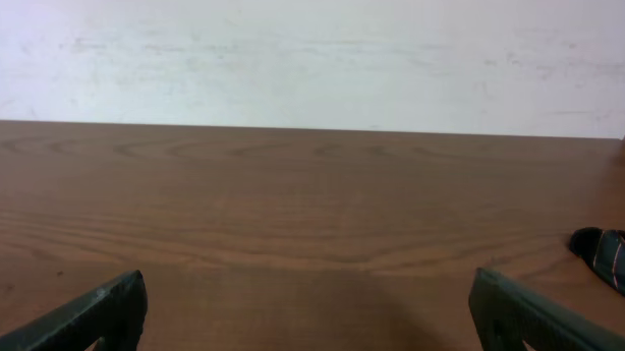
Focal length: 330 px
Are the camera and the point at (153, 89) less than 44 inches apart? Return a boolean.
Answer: True
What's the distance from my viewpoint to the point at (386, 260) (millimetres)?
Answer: 336 millimetres.
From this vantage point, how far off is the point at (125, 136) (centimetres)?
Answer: 56.7 centimetres.
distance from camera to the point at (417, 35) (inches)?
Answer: 20.4 inches.
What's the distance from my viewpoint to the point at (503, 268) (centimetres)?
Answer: 33.3 centimetres.
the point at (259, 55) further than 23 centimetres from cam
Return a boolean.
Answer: True
